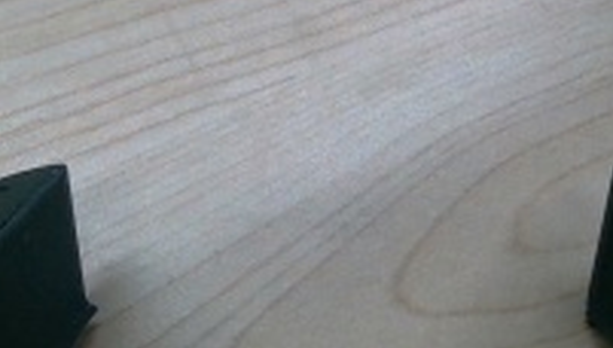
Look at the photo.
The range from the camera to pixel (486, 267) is 108 millimetres.
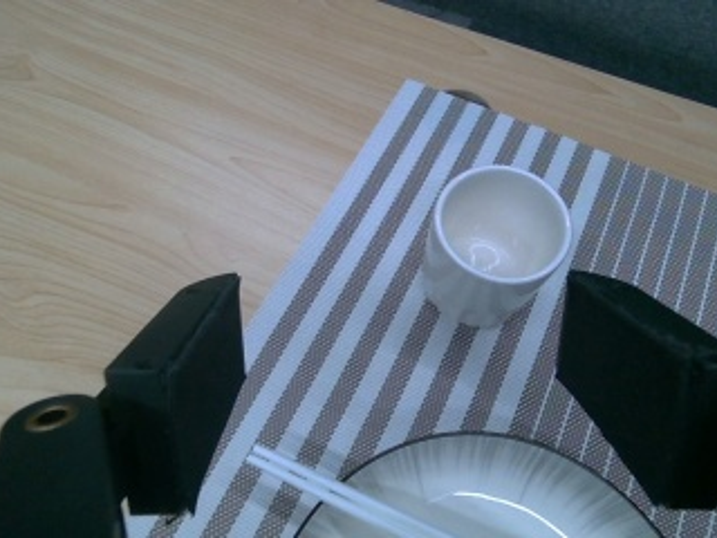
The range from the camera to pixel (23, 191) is 316 millimetres.
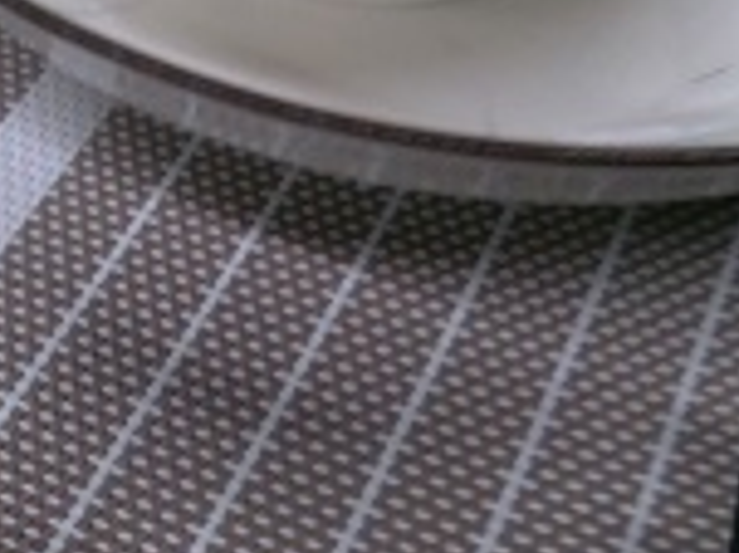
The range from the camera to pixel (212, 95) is 104 millimetres.
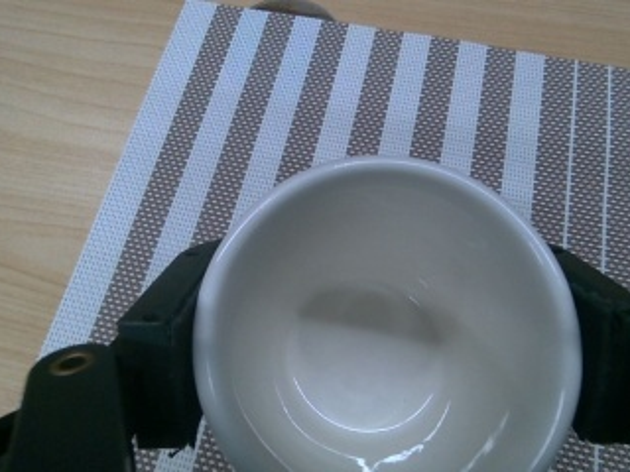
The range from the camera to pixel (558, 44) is 169 millimetres.
